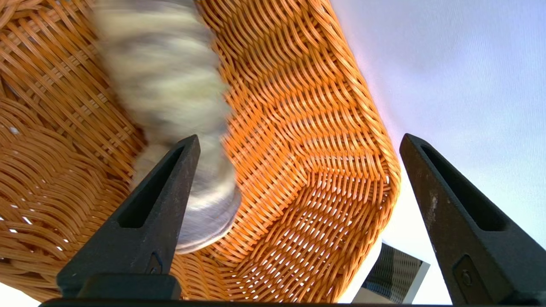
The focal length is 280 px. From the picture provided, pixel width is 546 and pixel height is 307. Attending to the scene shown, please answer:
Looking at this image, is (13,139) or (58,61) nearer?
(13,139)

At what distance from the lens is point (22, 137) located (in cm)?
13.4

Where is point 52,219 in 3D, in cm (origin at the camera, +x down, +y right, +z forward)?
(2.8, -9.7, 11.9)

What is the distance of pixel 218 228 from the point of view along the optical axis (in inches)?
6.63

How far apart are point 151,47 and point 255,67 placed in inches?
3.31

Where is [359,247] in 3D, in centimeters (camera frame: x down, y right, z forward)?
(7.5, 6.9, 22.6)

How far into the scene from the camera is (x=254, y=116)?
23.8 cm

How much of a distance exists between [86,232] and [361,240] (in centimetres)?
19.3

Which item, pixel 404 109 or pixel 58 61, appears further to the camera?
pixel 404 109

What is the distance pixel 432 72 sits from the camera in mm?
167

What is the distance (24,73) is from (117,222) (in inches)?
5.26

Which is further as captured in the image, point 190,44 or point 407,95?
point 407,95

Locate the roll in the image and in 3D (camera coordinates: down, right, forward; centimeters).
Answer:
[170,85], at (-3.9, -5.8, 15.3)

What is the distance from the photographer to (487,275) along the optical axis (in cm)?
6.6

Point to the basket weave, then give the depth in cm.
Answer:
(320,128), 23.2 cm

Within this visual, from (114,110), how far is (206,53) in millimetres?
69

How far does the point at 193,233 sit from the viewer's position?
160 mm

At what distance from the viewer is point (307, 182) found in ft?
0.915

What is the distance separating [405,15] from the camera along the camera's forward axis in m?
0.152
